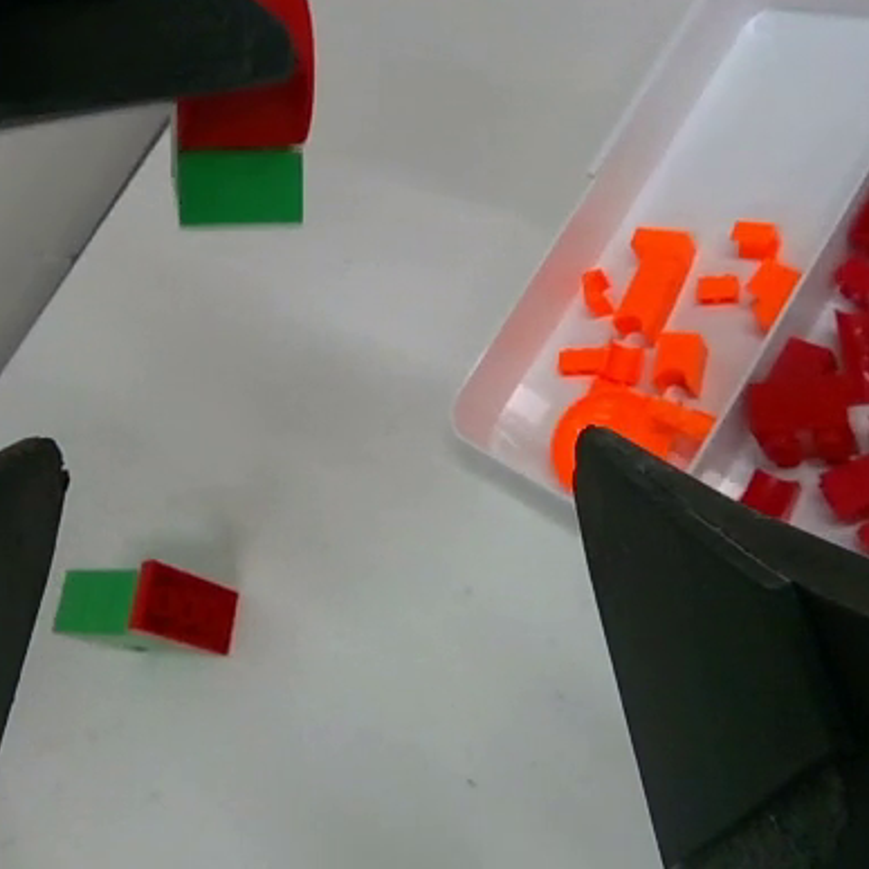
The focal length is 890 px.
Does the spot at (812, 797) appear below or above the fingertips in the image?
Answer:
Below
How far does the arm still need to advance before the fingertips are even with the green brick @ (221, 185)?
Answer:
8.7 cm
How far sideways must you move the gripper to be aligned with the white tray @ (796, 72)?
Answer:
21.1 cm to the right
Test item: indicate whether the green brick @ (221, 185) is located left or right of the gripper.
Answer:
Left
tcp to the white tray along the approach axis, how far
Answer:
26.8 cm
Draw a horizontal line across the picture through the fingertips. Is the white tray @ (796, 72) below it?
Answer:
No
